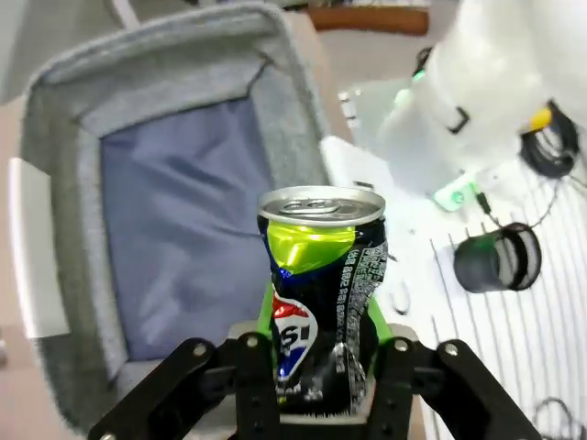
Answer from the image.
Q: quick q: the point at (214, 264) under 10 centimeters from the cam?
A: no
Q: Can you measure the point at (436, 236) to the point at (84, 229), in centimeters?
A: The estimated distance from the point at (84, 229) to the point at (436, 236) is 41.5 centimeters.
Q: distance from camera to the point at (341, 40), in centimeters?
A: The camera sees the point at (341, 40) at a depth of 142.8 centimeters.
